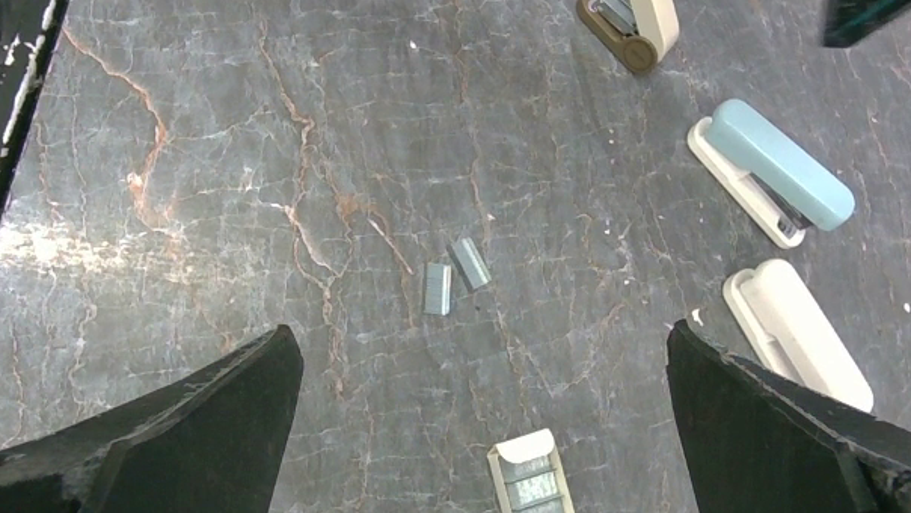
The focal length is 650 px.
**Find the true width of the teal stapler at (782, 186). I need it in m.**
0.049 m

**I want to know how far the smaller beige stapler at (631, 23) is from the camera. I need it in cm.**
41.2 cm

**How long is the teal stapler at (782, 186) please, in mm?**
101 mm

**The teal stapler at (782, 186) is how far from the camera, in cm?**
40.3 cm

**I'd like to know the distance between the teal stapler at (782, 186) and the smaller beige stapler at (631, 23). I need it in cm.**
13.9 cm

